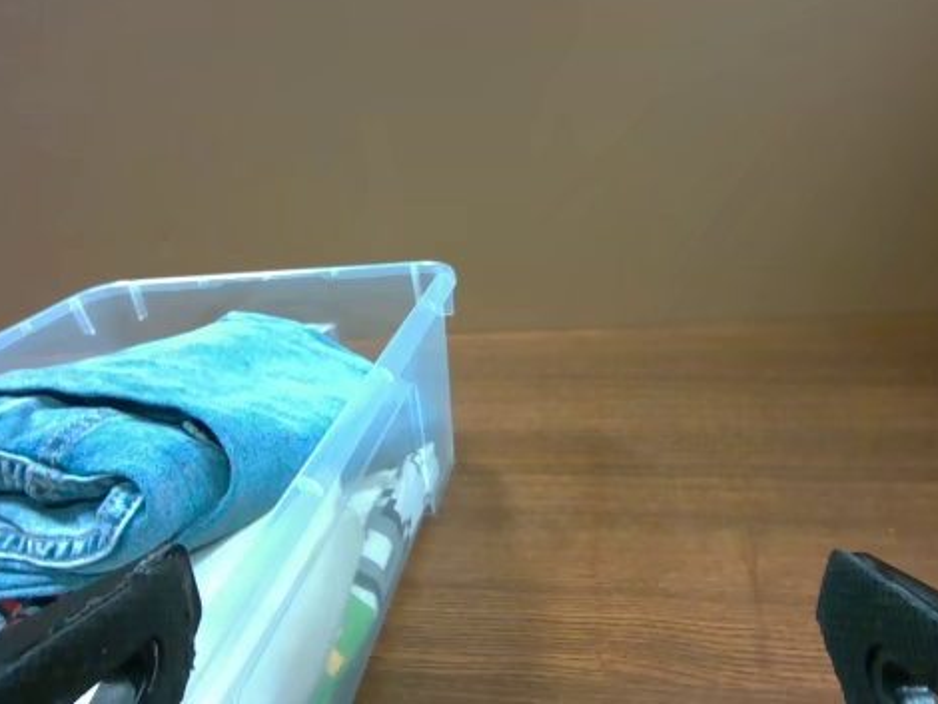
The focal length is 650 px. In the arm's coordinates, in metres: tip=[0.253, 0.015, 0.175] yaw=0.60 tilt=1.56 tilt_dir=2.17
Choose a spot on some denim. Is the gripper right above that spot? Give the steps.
Denim: pixel (72, 463)
Spot straight below the gripper: below the picture
Error right in the picture ≈ -0.158 m
Error up in the picture ≈ 0.107 m
Picture right, in the arm's axes = (cos(yaw), sin(yaw)) = (cos(0.60), sin(0.60)) = (0.825, 0.565)
Picture up, in the arm's axes = (-sin(yaw), cos(yaw)) = (-0.565, 0.825)
Move = error right * picture right + error up * picture up = -0.158 * (0.825, 0.565) + 0.107 * (-0.565, 0.825) = (-0.191, -0.001) m
New position = tip + move = (0.253, 0.015) + (-0.191, -0.001) = (0.062, 0.014) m
Length of the move = sqrt((-0.191)^2 + (-0.001)^2) = 0.191 m
Lined up (within 0.02 m)? 0.191 >= 0.02, so no
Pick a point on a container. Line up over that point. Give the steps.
Container: pixel (378, 304)
Spot straight below the gripper: below the picture
Error right in the picture ≈ -0.109 m
Error up in the picture ≈ 0.333 m
Picture right, in the arm's axes = (cos(yaw), sin(yaw)) = (cos(0.60), sin(0.60)) = (0.825, 0.565)
Picture up, in the arm's axes = (-sin(yaw), cos(yaw)) = (-0.565, 0.825)
Move = error right * picture right + error up * picture up = -0.109 * (0.825, 0.565) + 0.333 * (-0.565, 0.825) = (-0.278, 0.213) m
New position = tip + move = (0.253, 0.015) + (-0.278, 0.213) = (-0.025, 0.228) m
Length of the move = sqrt((-0.278)^2 + 0.213^2) = 0.350 m
Lined up before the move (within 0.02 m)? 0.350 >= 0.02, so no
